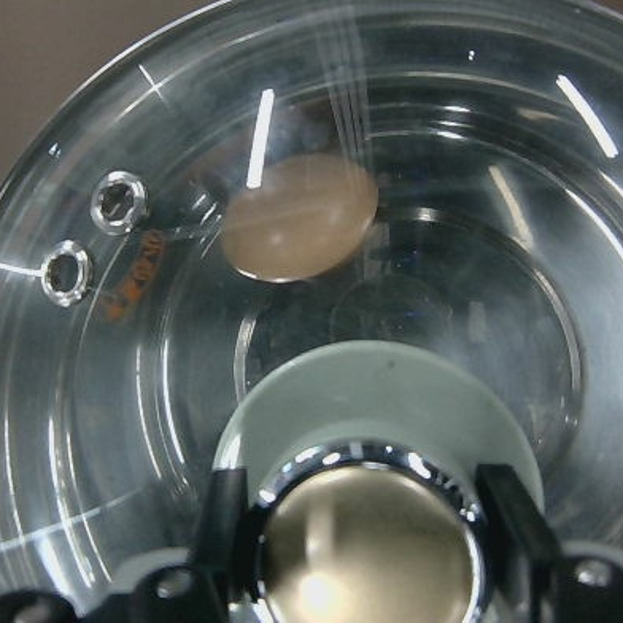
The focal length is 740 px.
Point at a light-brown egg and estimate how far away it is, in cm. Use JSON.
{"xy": [301, 215], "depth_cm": 26.8}
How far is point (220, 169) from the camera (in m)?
0.246
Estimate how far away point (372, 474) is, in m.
0.136
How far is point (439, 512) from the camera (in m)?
0.135
